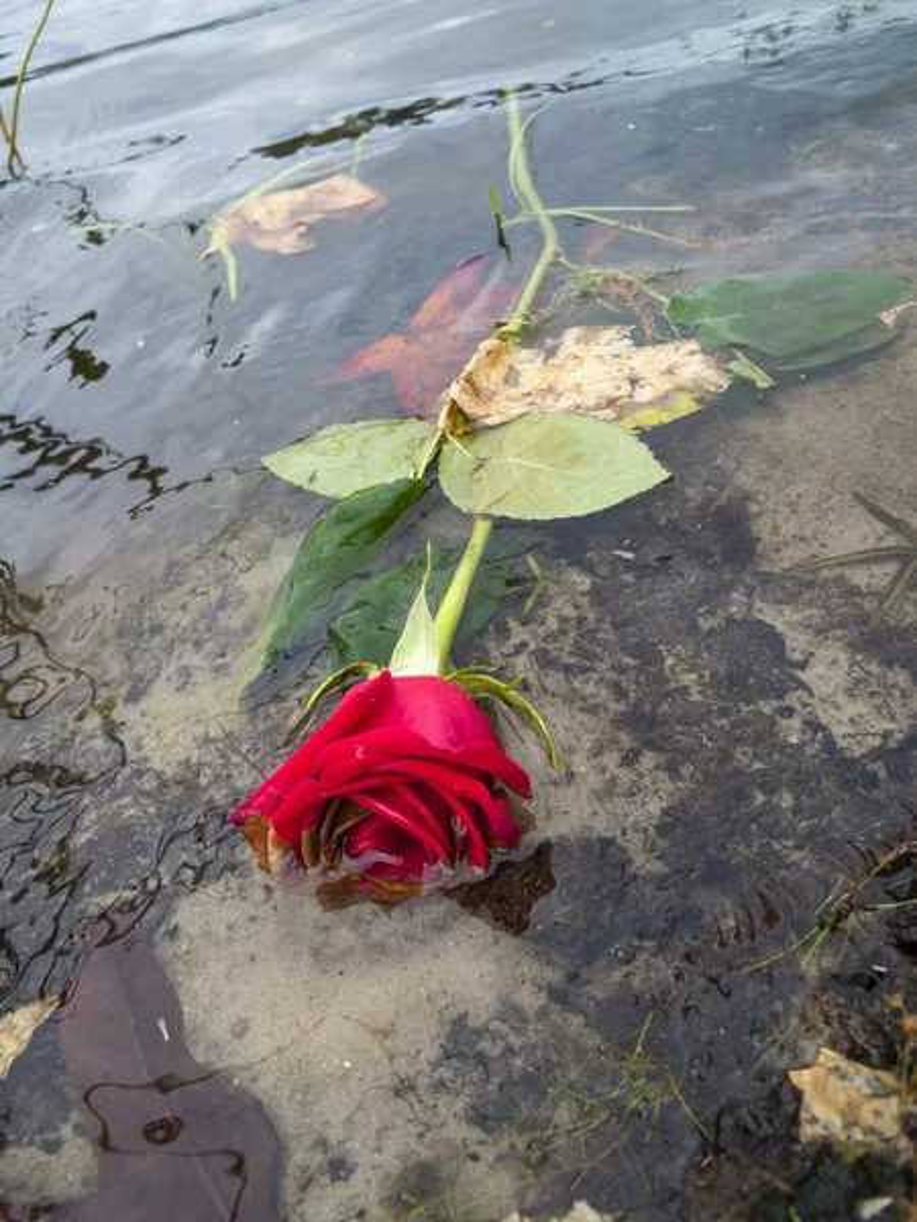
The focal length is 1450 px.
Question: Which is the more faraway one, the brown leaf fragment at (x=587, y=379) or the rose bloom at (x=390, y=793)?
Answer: The brown leaf fragment is further away.

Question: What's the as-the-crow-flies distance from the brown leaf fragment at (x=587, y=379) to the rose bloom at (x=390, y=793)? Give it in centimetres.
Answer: The distance is about 20cm.

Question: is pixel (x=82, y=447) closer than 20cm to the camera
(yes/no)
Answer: no

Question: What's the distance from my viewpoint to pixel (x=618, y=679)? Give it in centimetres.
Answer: Roughly 40cm.

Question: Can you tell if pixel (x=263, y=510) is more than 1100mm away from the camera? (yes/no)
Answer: no

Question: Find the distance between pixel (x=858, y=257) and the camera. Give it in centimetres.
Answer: Maybe 52cm.

